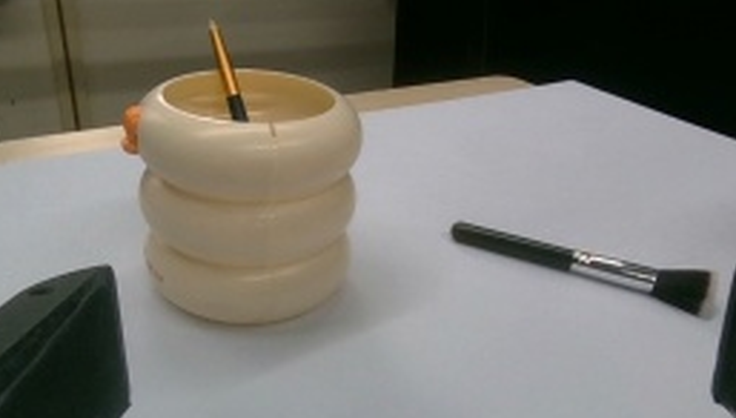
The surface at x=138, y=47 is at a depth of 60 inches.
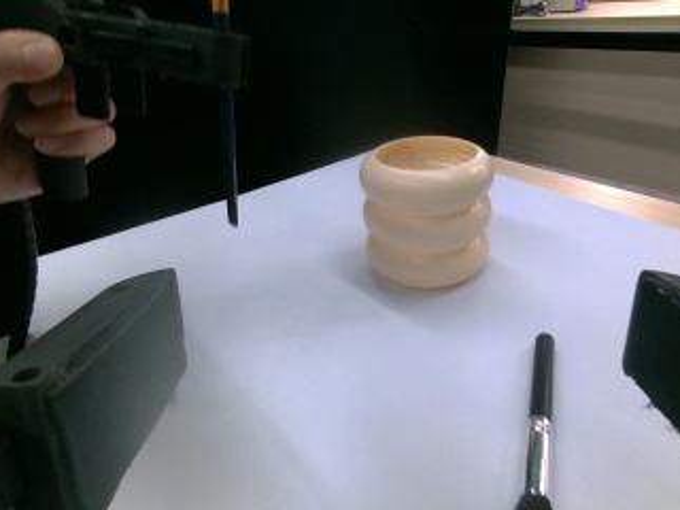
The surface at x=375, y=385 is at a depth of 11 inches.
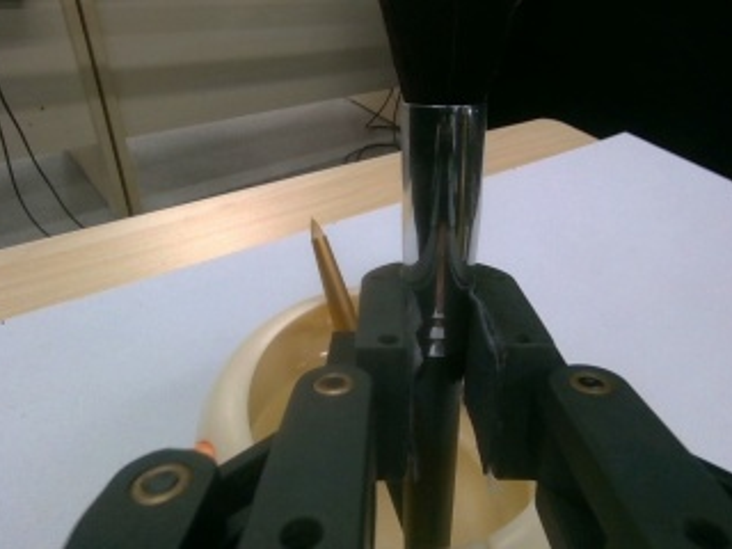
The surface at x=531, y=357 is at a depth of 3 inches.
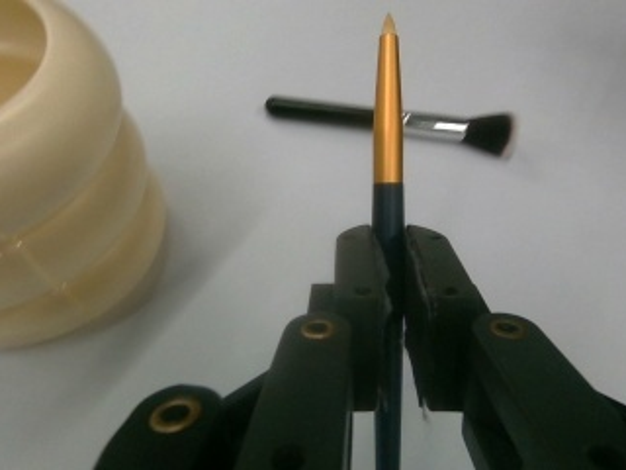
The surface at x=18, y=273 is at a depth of 5 inches.
